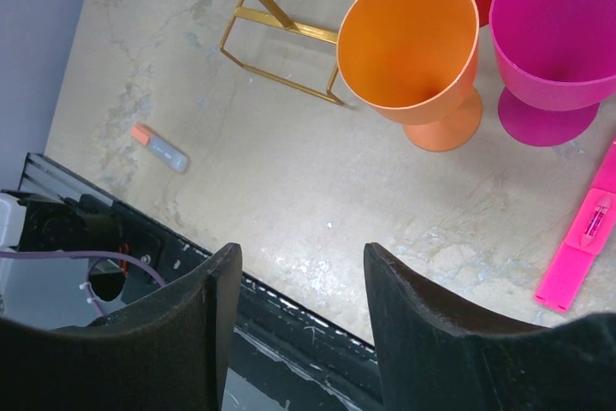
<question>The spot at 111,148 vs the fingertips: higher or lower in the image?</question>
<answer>Higher.</answer>
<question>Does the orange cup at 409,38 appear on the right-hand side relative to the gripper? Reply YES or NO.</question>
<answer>YES.</answer>
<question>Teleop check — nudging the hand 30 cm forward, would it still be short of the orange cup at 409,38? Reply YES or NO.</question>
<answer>NO.</answer>
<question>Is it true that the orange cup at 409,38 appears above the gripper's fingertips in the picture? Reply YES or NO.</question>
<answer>YES.</answer>
